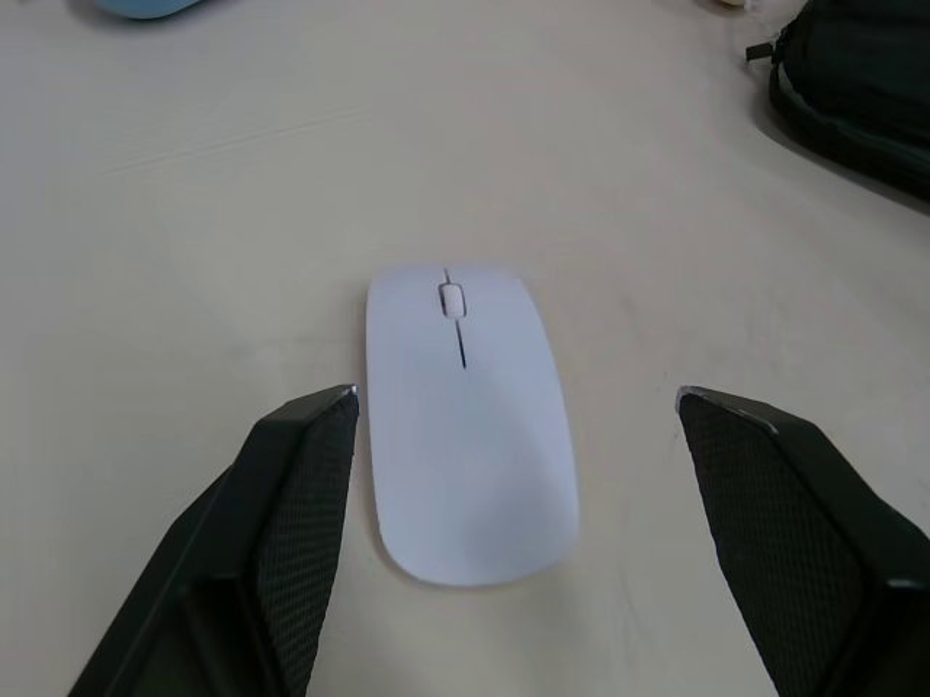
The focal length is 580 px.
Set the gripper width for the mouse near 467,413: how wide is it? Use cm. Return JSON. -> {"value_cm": 5.7}
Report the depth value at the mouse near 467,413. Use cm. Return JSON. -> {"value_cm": 16.0}
